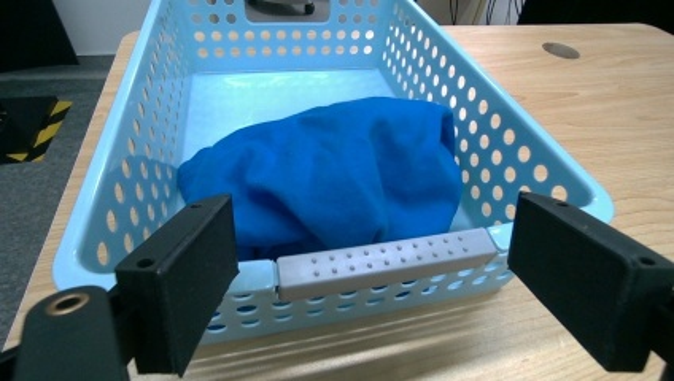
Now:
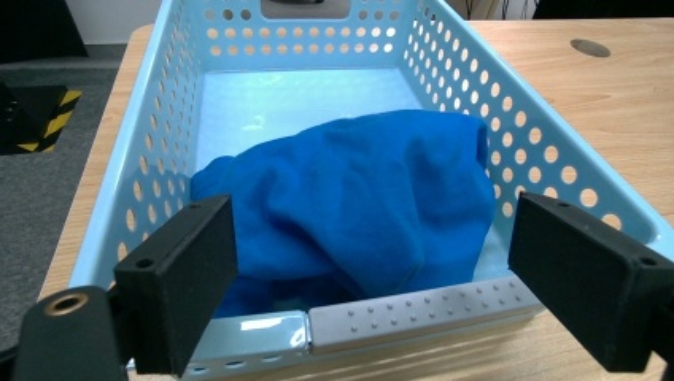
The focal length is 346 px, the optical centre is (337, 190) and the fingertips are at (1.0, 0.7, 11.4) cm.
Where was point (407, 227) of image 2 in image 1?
[371, 196]
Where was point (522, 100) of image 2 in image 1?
[484, 90]
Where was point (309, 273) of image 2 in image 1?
[283, 240]
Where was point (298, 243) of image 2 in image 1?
[272, 212]
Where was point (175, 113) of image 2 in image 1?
[163, 106]
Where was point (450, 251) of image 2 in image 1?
[416, 224]
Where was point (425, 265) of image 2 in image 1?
[389, 231]
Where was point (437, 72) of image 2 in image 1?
[412, 70]
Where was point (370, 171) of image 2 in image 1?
[339, 149]
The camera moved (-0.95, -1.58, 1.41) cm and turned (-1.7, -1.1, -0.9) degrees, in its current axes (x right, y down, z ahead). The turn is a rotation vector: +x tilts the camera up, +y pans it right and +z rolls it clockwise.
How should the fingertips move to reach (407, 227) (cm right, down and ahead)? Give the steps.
Match in image 1: (371, 196)
Lens distortion: small
With the camera's turn undone = (371, 196) rotated by (1.7, 1.1, 0.9) degrees = (378, 186)
Disparity in y = 186 - 227 = -41 px
Pixels from centre = 186 - 190 = -4 px
Depth = (focal length * move down - pixels from centre * move ahead) / disparity = (346 * (-1.58) - (-4) * 1.41) / (-41) = (-546.68 - (-5.64)) / (-41) = -541.04 / (-41) = 13.2 cm
Right of the camera = (x - centre x) * depth / focal length = (407 - 337) * 13.2 / 346 = 2.7 cm
Down from the camera = (y - centre y) * depth / focal length = (227 - 190) * 13.2 / 346 = 1.4 cm
From the fingertips = (right, down, depth) - fingertips = (2.7, 1.4, 13.2) - (1.0, 0.7, 11.4) = (1.7, 0.7, 1.8) cm
Between the fingers? no
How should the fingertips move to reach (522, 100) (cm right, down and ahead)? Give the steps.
Match in image 1: (484, 90)
Lens distortion: small
With the camera's turn undone = (484, 90) rotated by (1.7, 1.1, 0.9) degrees = (495, 80)
Disparity in x = 495 - 522 = -27 px
Pixels from centre = 495 - 337 = 158 px
Depth = (focal length * move right - pixels from centre * move ahead) / disparity = (346 * (-0.95) - 158 * 1.41) / (-27) = (-328.7 - 222.78) / (-27) = -551.48 / (-27) = 20.4 cm
Right of the camera = (x - centre x) * depth / focal length = (522 - 337) * 20.4 / 346 = 10.9 cm
Down from the camera = (y - centre y) * depth / focal length = (100 - 190) * 20.4 / 346 = -5.3 cm
From the fingertips = (right, down, depth) - fingertips = (10.9, -5.3, 20.4) - (1.0, 0.7, 11.4) = (9.9, -6.0, 9.0) cm
Between the fingers? no
